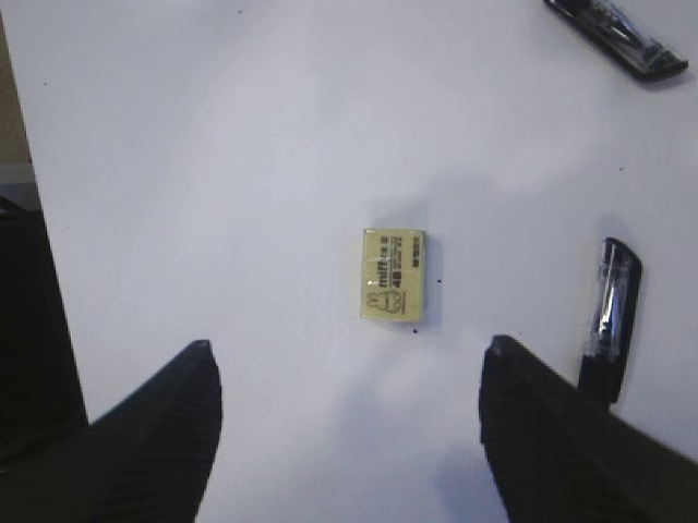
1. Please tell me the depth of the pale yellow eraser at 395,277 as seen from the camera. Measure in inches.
Around 7.3 inches.
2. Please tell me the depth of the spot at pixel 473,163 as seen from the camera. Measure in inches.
Around 7.6 inches.
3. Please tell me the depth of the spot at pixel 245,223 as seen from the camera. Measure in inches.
Around 8.5 inches.
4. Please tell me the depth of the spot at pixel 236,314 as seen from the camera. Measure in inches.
Around 8.4 inches.
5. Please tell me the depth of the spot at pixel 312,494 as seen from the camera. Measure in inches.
Around 7.9 inches.
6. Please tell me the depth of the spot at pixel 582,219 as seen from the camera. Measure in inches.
Around 7.2 inches.
